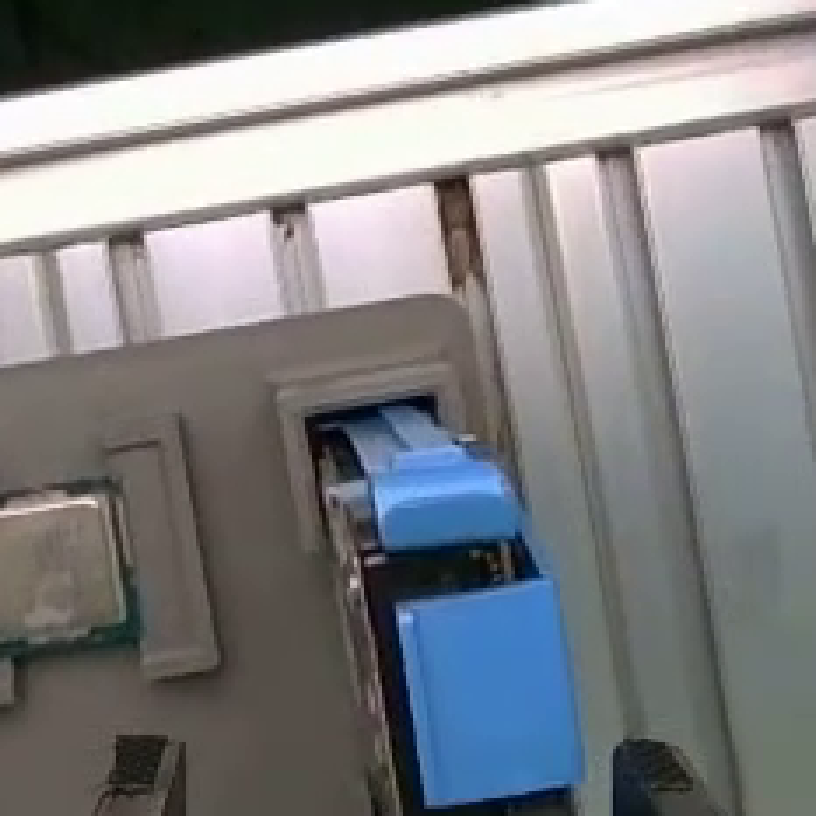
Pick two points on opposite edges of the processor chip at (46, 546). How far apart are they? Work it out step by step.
True span ≈ 3.5 cm
Opposite edges: (39, 493), (61, 645)
Span in the image = √((61 − 39)² + (645 − 493)²) = 154 px
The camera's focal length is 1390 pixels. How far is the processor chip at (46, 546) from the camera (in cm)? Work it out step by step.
Distance from the camera = focal length × true span ÷ span in the image = 1390 × 3.5 ÷ 154 = 31.6 cm
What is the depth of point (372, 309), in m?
0.327
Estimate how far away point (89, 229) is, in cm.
33.4
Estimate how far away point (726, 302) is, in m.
0.334
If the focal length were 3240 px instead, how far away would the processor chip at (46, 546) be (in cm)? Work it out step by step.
Distance from the camera = focal length × true span ÷ span in the image = 3240 × 3.5 ÷ 154 = 73.6 cm
